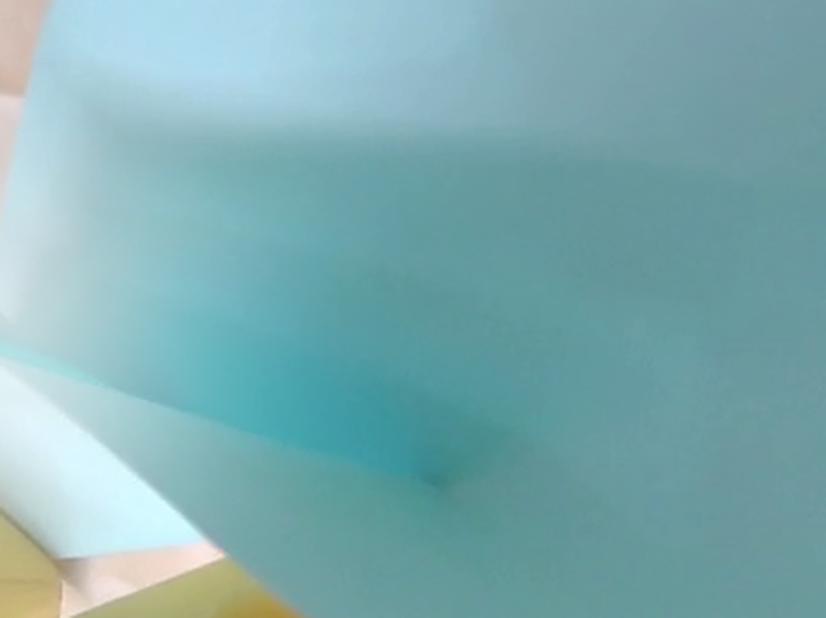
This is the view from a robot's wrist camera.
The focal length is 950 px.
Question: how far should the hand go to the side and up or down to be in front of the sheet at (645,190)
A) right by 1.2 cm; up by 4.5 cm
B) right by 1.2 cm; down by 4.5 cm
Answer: A

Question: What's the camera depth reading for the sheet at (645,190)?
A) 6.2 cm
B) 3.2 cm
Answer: A

